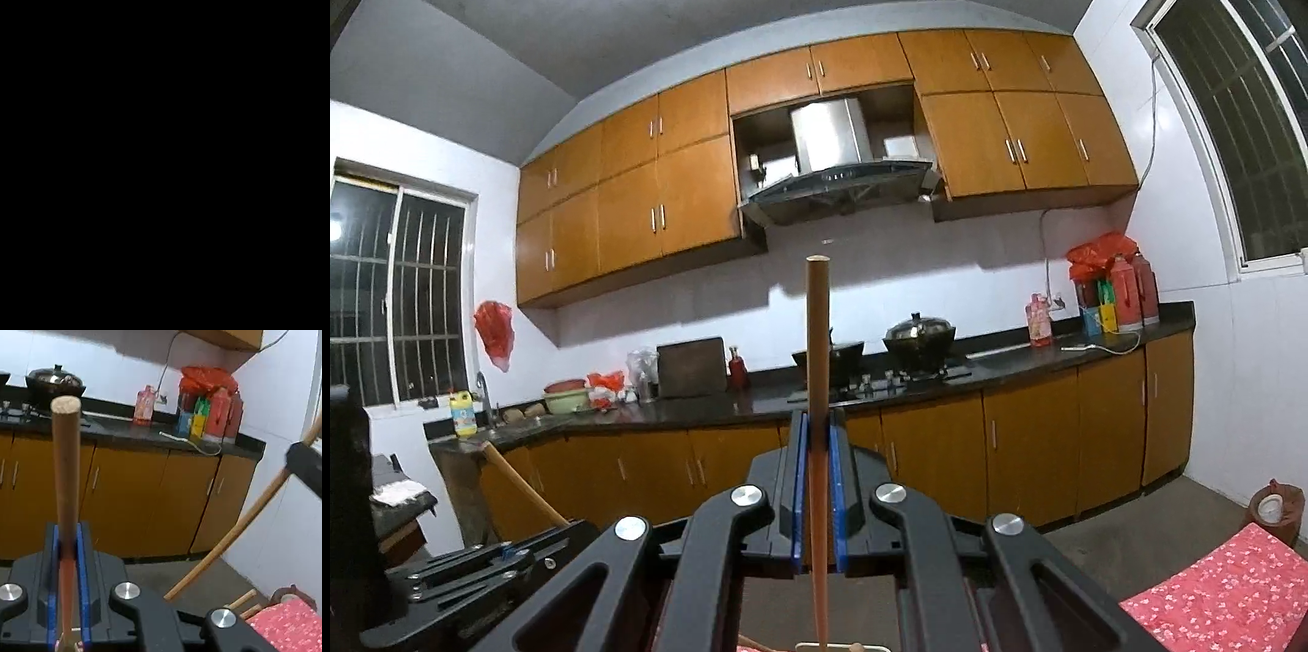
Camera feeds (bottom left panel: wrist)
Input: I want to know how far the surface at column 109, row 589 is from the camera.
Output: 8.4 centimetres
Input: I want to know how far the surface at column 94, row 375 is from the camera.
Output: 182.1 centimetres
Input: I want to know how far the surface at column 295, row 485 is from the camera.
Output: 181.8 centimetres
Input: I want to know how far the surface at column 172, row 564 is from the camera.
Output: 200.0 centimetres
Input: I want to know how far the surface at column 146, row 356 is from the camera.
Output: 196.2 centimetres
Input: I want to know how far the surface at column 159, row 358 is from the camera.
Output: 202.0 centimetres
